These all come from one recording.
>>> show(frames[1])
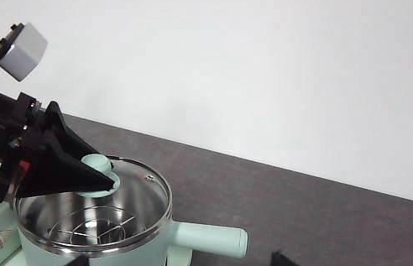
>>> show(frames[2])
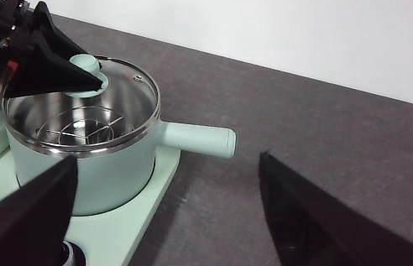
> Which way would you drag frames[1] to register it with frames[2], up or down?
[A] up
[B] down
A
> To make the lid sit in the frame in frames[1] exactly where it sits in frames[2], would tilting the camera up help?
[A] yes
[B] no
B
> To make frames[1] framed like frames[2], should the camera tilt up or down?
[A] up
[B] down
B
